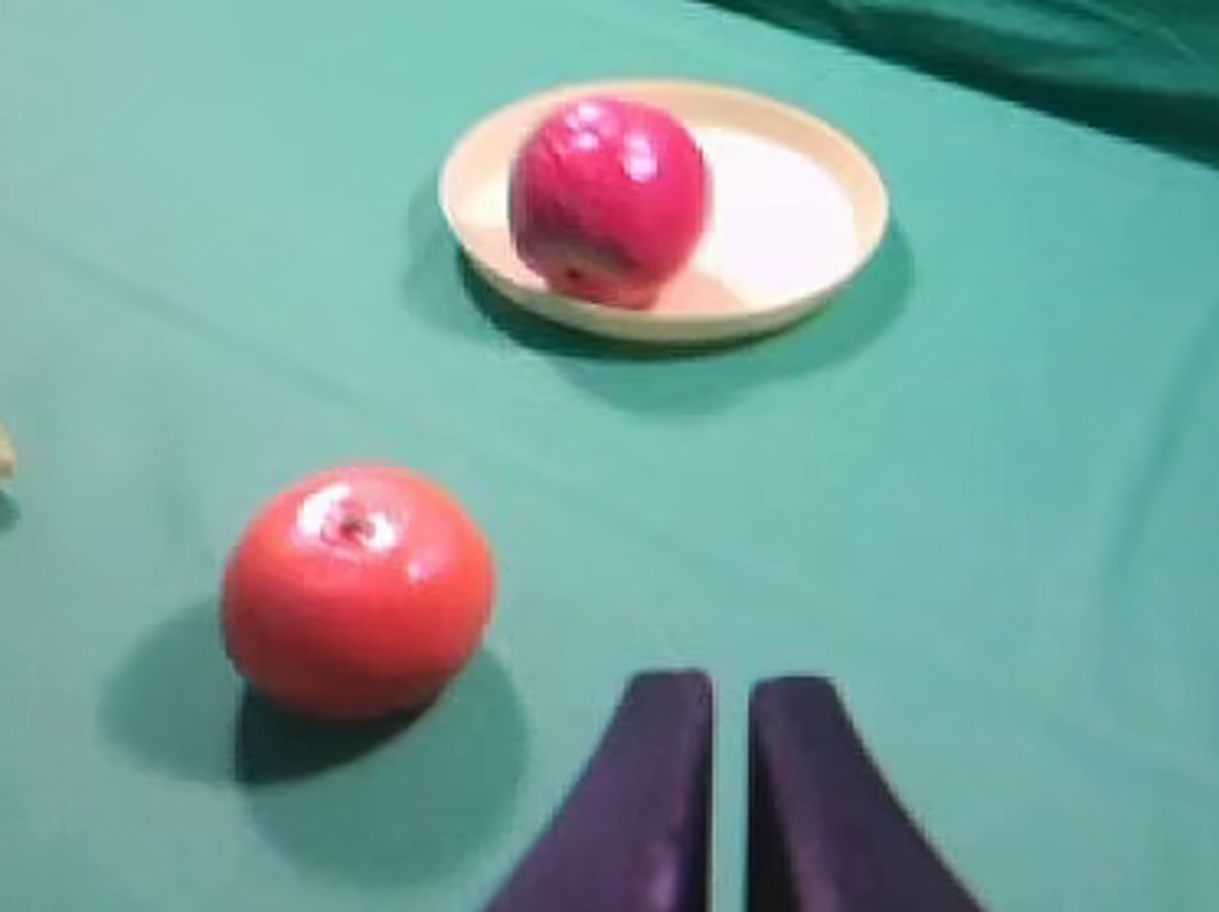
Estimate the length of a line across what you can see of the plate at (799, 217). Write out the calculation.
Physical size ≈ 18.2 cm
Edges: (442, 210), (887, 210)
Apparent size = 887 - 442 = 445 px
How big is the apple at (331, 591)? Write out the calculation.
Physical size ≈ 7.4 cm
Edges: (223, 591), (491, 591)
Apparent size = 491 - 223 = 268 px
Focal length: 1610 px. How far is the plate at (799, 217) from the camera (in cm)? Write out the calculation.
Depth = focal length * physical size / apparent size = 1610 * 18.2 / 445 = 65.8 cm
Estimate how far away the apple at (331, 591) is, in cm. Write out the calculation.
Depth = focal length * physical size / apparent size = 1610 * 7.4 / 268 = 44.5 cm
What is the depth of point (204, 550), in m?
0.518
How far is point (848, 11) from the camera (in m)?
0.849
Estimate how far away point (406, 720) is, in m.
0.470
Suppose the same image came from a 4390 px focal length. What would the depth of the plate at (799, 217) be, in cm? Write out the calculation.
Depth = focal length * physical size / apparent size = 4390 * 18.2 / 445 = 179.5 cm
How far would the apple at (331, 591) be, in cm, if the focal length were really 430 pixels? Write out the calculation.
Depth = focal length * physical size / apparent size = 430 * 7.4 / 268 = 11.9 cm
